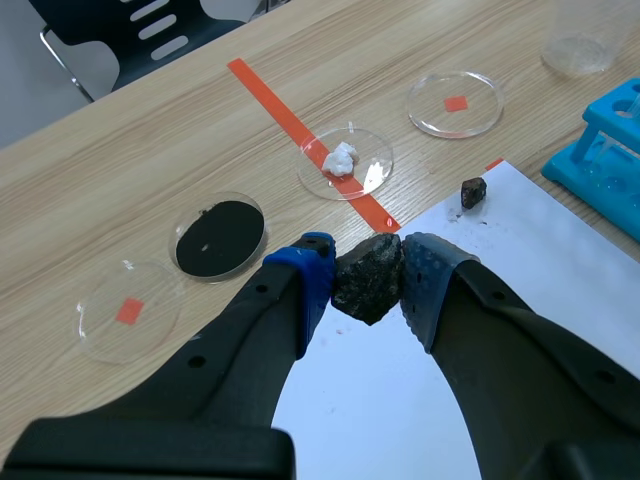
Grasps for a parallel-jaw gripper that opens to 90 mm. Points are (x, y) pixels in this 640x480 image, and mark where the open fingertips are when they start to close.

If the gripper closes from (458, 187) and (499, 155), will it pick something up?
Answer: No

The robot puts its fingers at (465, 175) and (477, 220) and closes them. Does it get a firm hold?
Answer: Yes

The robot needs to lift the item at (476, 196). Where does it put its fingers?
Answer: [[466, 178], [480, 216]]

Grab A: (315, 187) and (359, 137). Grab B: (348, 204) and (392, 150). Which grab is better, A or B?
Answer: A

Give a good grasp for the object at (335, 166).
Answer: [[322, 155], [365, 172]]

